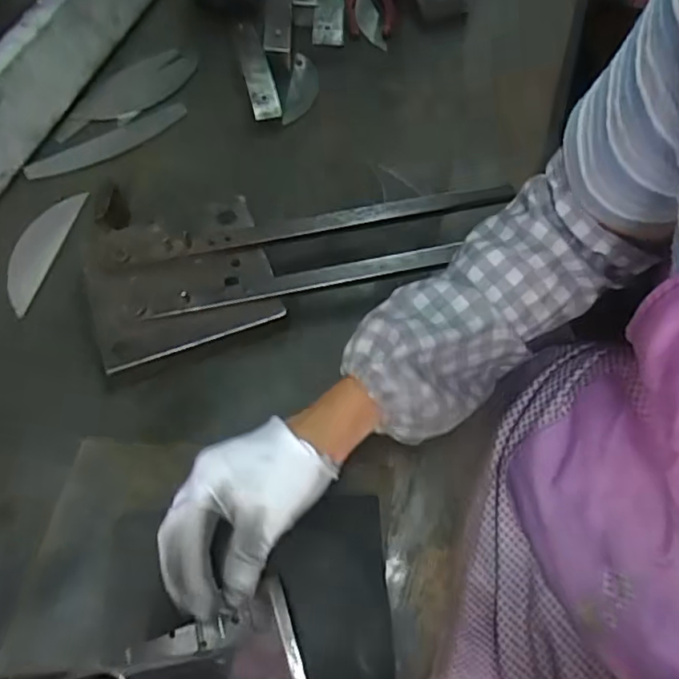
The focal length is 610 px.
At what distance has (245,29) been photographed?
0.60 m

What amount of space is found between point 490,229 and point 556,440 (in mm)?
160

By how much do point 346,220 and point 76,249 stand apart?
0.724 feet

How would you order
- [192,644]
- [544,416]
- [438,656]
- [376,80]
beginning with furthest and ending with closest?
[376,80]
[544,416]
[438,656]
[192,644]

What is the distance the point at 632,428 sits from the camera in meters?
0.39

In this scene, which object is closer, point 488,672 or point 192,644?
point 192,644

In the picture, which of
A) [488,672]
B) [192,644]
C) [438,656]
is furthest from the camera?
[488,672]

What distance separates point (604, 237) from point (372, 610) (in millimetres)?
284

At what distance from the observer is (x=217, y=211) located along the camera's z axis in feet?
1.72

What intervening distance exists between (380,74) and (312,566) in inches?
19.85

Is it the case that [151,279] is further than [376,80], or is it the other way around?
[376,80]

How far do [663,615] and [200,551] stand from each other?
278mm

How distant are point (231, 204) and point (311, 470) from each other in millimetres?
254

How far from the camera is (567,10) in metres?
1.02

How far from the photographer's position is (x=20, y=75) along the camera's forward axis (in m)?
0.53

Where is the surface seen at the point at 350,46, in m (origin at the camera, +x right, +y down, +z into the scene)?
(0.012, -0.310, 0.631)

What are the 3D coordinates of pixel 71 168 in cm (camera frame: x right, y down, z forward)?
(-24.6, -15.8, 56.5)

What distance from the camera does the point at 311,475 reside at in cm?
38.3

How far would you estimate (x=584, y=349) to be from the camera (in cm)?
48.5

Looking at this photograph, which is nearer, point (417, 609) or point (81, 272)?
point (417, 609)

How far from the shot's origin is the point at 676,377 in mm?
280

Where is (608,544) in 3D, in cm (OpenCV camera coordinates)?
(17.4, 13.2, 39.9)

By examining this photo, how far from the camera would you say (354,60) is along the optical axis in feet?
2.08
